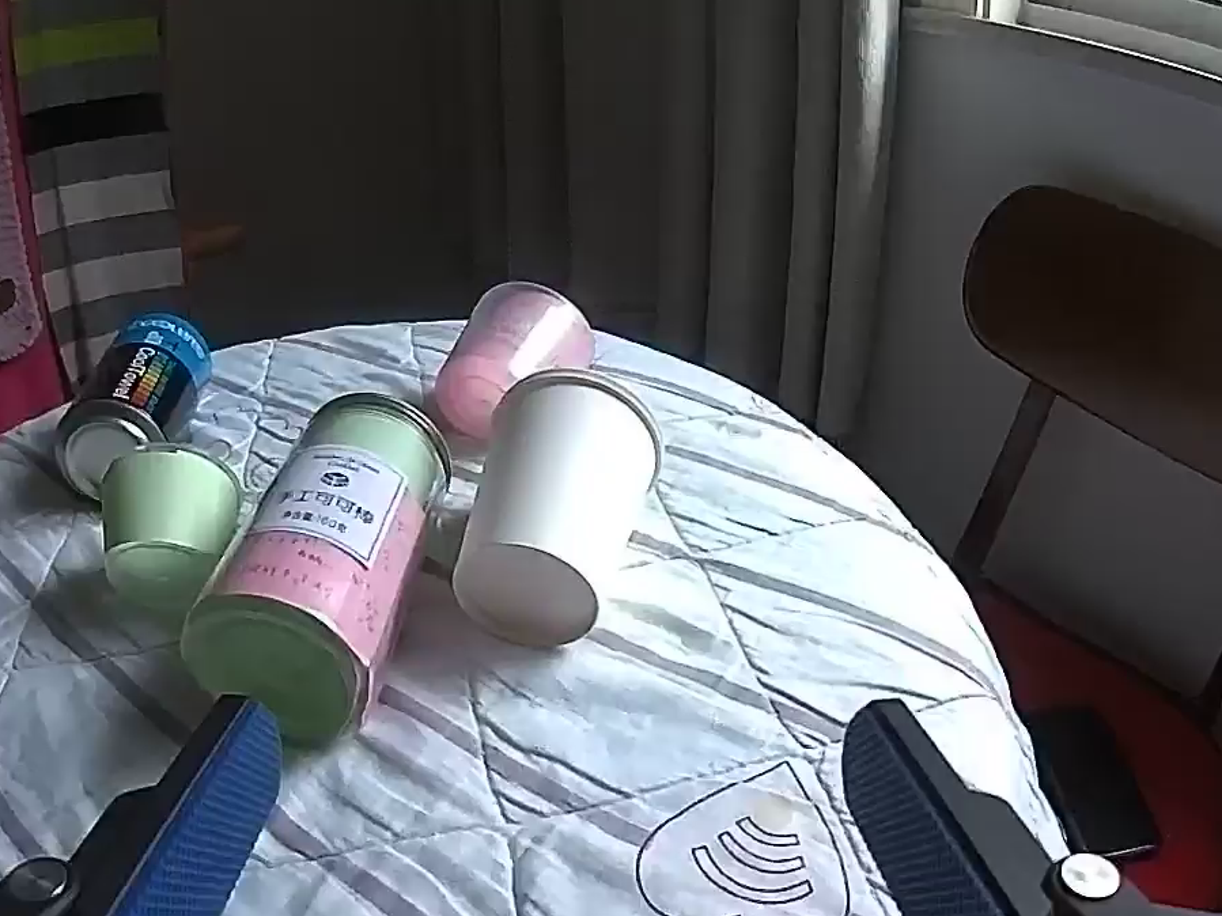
The white paper cup at column 575, row 451 measures 2.2 inches across.
The pink cup at column 522, row 329 lies at roughly 16.0 inches from the camera.
The real-world length of the white paper cup at column 575, row 451 comes to approximately 4.2 inches.
